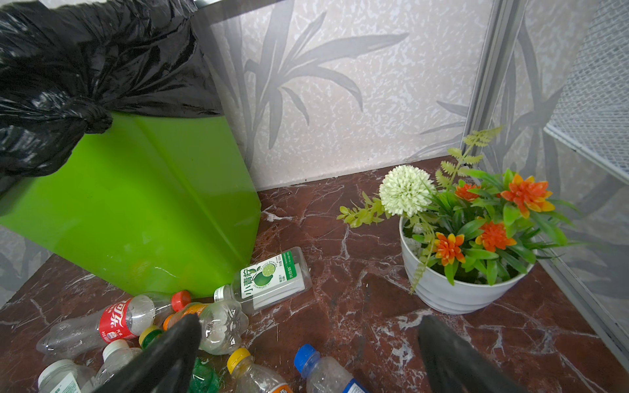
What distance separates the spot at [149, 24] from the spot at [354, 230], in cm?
My estimate is 39.9 centimeters.
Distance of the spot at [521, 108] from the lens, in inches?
I'd estimate 15.4 inches.
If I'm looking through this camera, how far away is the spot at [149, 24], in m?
Somewhere near 0.222 meters.
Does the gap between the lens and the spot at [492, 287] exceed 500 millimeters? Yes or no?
no
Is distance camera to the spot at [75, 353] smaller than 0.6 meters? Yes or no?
yes
